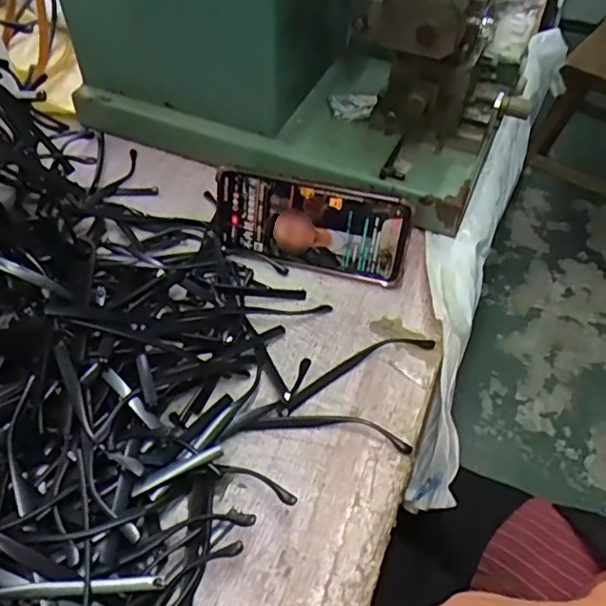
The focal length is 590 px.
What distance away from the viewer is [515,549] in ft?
1.662

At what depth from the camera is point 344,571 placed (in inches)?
14.31

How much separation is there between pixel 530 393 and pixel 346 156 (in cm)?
96.1

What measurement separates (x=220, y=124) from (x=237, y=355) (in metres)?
0.253

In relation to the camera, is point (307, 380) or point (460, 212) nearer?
point (307, 380)

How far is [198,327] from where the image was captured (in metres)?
0.477

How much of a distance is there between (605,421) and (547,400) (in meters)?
0.125

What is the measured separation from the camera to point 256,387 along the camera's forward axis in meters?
0.448

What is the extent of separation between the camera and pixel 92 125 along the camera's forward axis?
637 mm

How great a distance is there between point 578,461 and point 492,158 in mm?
848

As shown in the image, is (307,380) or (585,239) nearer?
(307,380)

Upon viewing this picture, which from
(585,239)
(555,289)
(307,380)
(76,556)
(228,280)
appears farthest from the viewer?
(585,239)

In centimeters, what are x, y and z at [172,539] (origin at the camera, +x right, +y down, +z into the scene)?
(-8.1, 14.7, 36.9)

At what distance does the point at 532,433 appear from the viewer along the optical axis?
1.260m

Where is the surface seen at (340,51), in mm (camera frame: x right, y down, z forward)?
(40, -273, 645)

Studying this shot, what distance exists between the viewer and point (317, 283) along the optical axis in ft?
1.688

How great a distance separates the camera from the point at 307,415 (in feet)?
1.402

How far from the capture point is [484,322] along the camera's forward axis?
4.639ft

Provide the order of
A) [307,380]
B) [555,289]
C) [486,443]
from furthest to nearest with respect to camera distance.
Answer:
[555,289], [486,443], [307,380]

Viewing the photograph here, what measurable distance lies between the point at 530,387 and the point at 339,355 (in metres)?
1.008

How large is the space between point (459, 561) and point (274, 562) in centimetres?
20.8

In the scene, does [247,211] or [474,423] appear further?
[474,423]

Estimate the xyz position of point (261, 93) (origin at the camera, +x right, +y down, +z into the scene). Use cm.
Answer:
(-3.9, -19.2, 54.6)
